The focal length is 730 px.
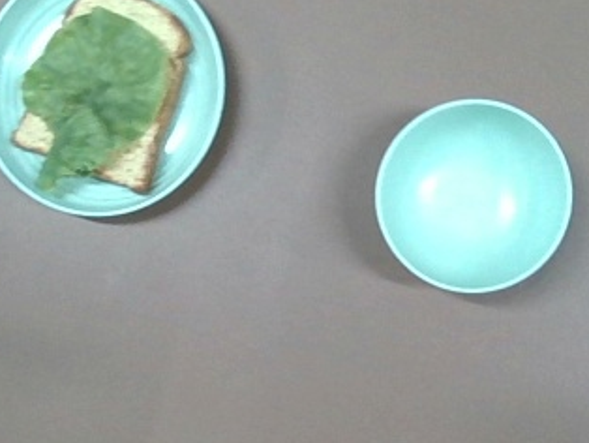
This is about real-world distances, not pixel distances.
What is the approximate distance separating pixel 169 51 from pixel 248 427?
0.298m

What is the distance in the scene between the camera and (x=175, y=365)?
579 mm

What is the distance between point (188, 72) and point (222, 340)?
213 millimetres

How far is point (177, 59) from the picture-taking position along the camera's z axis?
1.898ft

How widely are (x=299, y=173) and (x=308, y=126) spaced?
37mm

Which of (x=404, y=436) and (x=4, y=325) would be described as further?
(x=4, y=325)

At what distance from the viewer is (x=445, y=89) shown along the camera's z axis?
1.879ft

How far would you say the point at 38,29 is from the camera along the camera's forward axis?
60.5cm

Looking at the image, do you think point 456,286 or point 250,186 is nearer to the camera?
point 456,286

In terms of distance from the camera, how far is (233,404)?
570 millimetres

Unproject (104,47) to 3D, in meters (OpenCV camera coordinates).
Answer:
(-0.145, -0.131, 0.576)

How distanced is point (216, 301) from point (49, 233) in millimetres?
150

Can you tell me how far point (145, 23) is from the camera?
0.582 meters

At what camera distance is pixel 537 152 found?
0.523 metres

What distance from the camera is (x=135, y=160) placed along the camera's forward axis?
571mm

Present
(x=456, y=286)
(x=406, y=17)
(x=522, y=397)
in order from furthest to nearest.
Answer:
(x=406, y=17) → (x=522, y=397) → (x=456, y=286)

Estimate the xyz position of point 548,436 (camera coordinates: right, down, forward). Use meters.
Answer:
(0.195, 0.165, 0.539)

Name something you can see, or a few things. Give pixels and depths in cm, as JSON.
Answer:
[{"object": "mint bowl", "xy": [471, 194], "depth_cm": 55.3}]
